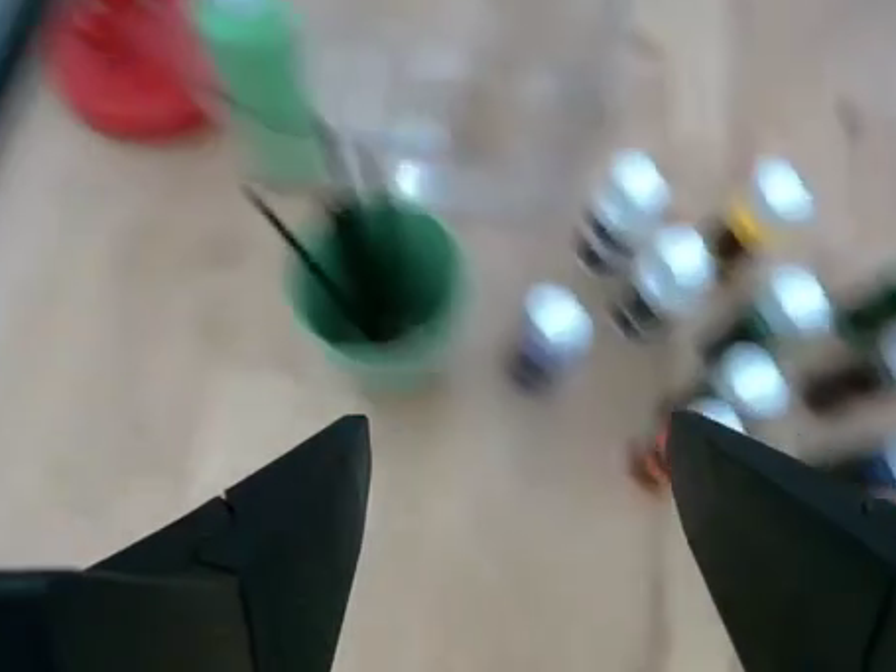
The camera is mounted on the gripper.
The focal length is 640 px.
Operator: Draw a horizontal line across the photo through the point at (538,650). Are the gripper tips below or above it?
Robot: above
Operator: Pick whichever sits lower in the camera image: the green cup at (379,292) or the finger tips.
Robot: the finger tips
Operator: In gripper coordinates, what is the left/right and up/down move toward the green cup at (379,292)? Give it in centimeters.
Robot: left 5.4 cm; down 5.0 cm
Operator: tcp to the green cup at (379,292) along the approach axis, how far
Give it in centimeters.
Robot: 24.5 cm
